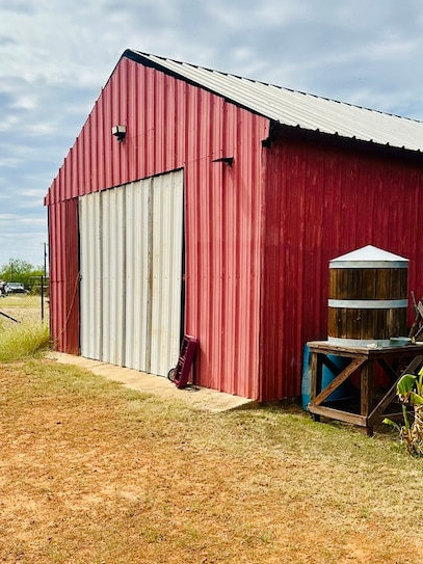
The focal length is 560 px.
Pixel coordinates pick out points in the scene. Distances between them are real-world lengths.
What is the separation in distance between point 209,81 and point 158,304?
3271 millimetres

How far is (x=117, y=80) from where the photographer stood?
955cm

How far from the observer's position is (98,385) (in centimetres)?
794

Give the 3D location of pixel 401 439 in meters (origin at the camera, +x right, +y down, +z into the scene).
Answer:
(1.81, 1.50, 5.11)

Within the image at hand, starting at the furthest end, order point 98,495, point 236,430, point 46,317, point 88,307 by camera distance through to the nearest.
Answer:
1. point 46,317
2. point 88,307
3. point 236,430
4. point 98,495

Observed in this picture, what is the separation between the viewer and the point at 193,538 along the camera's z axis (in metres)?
3.22

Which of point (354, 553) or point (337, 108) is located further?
point (337, 108)

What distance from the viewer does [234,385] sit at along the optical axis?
690cm

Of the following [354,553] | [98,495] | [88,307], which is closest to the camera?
[354,553]

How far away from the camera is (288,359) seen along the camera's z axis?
6768 millimetres

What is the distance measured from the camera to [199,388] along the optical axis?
7341 millimetres

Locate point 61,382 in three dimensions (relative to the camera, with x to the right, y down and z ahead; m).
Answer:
(-2.21, 1.49, 8.21)

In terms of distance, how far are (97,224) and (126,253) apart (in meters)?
1.18

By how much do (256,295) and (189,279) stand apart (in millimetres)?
1477

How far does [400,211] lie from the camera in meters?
7.95

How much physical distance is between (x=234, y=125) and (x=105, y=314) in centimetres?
442

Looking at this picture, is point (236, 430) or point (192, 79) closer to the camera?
point (236, 430)

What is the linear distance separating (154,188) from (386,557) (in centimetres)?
667

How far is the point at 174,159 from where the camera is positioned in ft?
26.8

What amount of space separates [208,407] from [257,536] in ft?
10.5

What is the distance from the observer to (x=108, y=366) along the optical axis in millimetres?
9535

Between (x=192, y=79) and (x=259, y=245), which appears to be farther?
(x=192, y=79)

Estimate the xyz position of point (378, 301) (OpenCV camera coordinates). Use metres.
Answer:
(1.74, 0.21, 5.72)
